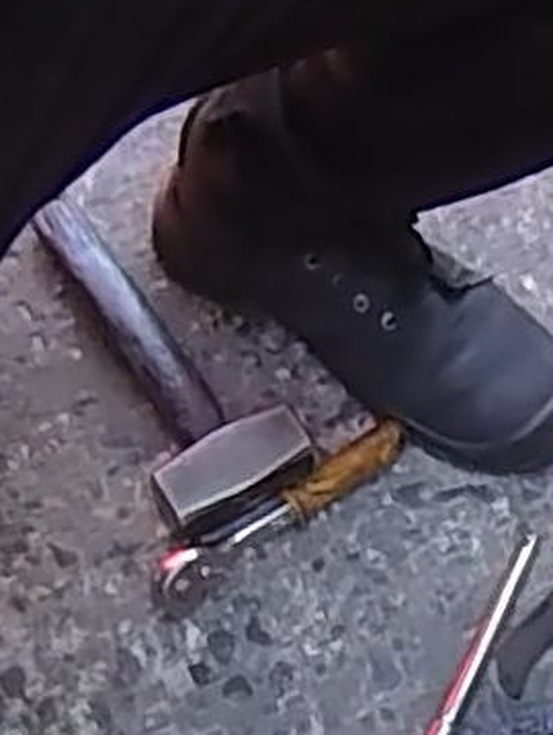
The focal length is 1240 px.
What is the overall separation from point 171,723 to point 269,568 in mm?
106

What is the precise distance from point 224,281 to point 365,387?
110 millimetres

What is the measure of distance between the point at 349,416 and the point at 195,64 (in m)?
0.340

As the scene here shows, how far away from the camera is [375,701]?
2.201 feet

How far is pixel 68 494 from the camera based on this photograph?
0.733 metres

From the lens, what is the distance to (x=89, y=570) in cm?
70.7

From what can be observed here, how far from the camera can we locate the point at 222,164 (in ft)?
2.198

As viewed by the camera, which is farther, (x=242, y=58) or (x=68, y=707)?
(x=68, y=707)

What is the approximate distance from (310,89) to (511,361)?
0.199 m

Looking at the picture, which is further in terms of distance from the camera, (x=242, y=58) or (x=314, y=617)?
(x=314, y=617)

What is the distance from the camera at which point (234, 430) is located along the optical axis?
71.2 cm

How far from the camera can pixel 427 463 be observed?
2.451ft

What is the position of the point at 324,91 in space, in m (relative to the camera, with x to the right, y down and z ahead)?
(0.024, -0.133, 0.622)

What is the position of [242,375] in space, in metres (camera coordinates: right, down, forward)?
(-0.021, 0.006, 0.780)

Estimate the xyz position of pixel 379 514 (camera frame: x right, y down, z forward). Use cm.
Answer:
(6.1, 8.8, 73.0)

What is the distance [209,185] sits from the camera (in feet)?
2.276

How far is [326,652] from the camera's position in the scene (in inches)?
27.01

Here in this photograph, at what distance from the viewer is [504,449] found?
0.717 meters

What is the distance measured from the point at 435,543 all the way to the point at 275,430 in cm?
11.5

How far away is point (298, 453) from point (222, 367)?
0.302ft
